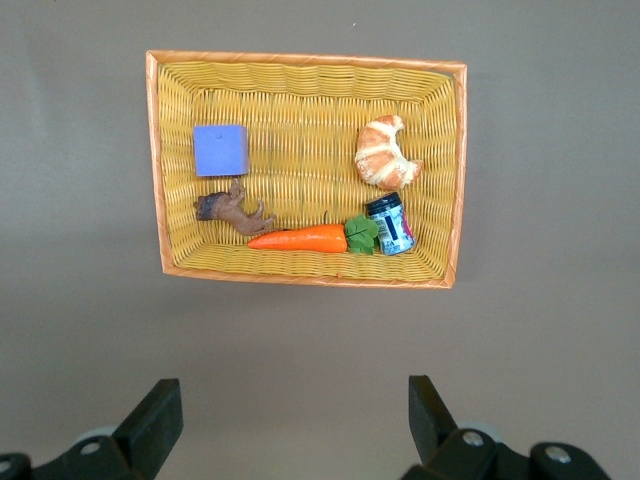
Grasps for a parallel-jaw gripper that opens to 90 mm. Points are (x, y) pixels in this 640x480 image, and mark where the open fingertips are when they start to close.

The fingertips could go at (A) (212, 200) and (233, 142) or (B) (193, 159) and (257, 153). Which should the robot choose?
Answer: B

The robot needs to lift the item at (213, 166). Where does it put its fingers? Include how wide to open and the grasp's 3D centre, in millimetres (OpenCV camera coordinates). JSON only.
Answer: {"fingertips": [[219, 122], [229, 182]], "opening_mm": 79, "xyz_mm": [-130, -119, 516]}

